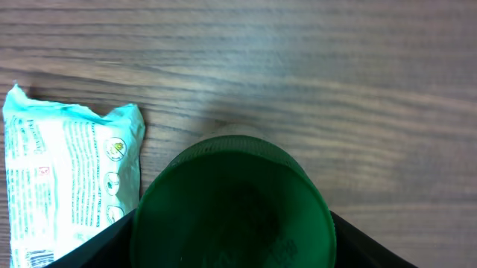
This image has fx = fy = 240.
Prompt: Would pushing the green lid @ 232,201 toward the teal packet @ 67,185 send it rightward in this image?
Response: No

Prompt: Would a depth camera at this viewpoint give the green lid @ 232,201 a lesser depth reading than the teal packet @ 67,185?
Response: Yes

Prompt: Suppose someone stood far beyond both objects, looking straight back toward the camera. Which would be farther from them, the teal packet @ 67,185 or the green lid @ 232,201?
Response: The green lid

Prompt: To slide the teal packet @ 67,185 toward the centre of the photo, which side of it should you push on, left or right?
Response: Left

